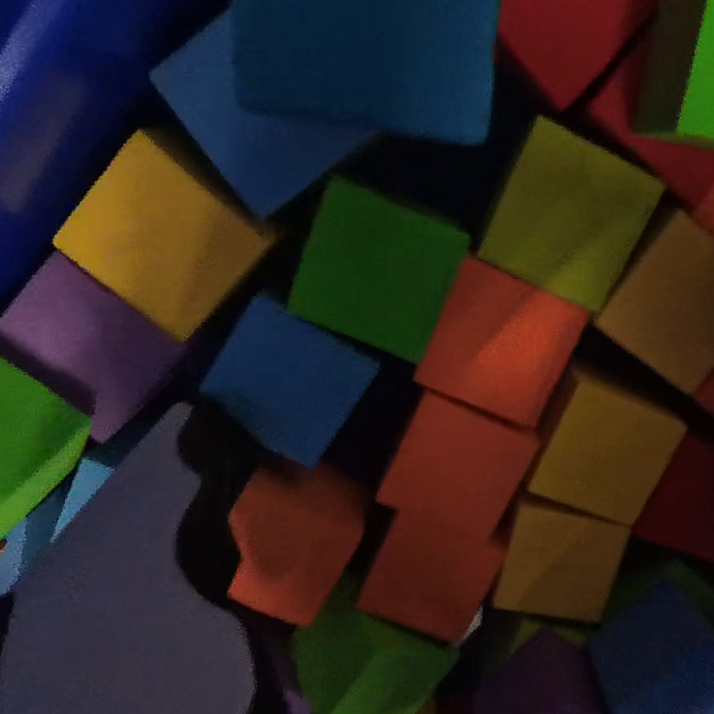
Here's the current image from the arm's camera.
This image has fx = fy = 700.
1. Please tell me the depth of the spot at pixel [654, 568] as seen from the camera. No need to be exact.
14 cm
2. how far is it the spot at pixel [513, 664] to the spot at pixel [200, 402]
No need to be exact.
8 cm
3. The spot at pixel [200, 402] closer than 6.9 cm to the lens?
no
